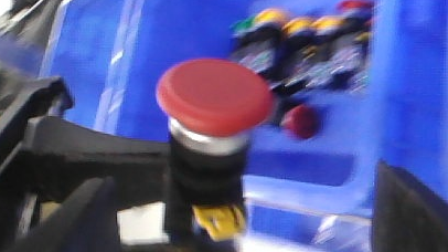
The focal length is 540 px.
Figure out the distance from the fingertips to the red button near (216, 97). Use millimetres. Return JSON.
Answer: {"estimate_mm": 59}
